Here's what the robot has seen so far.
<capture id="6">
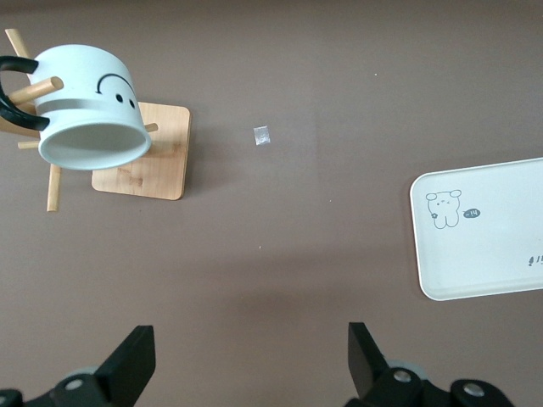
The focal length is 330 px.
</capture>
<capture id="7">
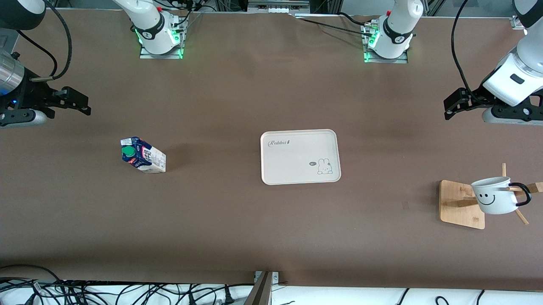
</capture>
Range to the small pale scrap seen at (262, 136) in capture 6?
In camera coordinates, the small pale scrap seen at (262, 136) in capture 6 has a depth of 557 mm.
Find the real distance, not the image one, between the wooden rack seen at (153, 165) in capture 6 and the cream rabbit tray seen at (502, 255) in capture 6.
Going straight from the wooden rack seen at (153, 165) in capture 6 to the cream rabbit tray seen at (502, 255) in capture 6 covers 610 mm.
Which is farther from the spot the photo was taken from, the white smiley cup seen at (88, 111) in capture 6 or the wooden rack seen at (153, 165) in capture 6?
Looking at the white smiley cup seen at (88, 111) in capture 6 and the wooden rack seen at (153, 165) in capture 6, the one further back is the wooden rack.
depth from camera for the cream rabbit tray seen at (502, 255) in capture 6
Measured from the camera, the cream rabbit tray seen at (502, 255) in capture 6 is 552 mm away.
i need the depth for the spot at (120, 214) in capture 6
Looking through the camera, the spot at (120, 214) in capture 6 is about 574 mm away.
